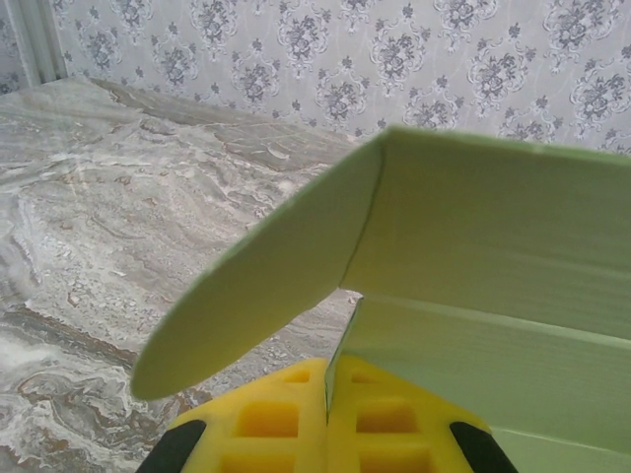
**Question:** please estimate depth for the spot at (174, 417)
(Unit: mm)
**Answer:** 176 mm

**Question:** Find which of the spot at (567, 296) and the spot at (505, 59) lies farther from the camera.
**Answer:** the spot at (505, 59)

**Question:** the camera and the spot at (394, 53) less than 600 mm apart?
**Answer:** yes

